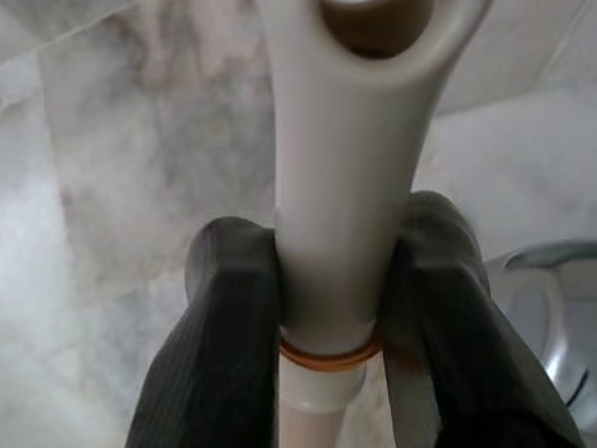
Would the spot at pixel (x=321, y=155) be farther from the viewpoint than the spot at pixel (x=559, y=87)? Reply YES or NO.

NO.

Would the spot at pixel (x=144, y=72) be farther from the viewpoint than the spot at pixel (x=335, y=189)? Reply YES or NO.

YES.

how far between the spot at pixel (x=533, y=67) and the spot at pixel (x=559, y=87)

3.8 centimetres.

From this vantage point, how far off is the spot at pixel (x=60, y=370)?

67.4 centimetres.

Report the depth value at the spot at pixel (x=533, y=67).

59.1 centimetres.

Find the real distance, not the image one, between the spot at pixel (x=246, y=96) and the spot at pixel (x=335, y=189).

56.9 centimetres.

Depth reading at the spot at pixel (x=246, y=96)?

61.6 centimetres.

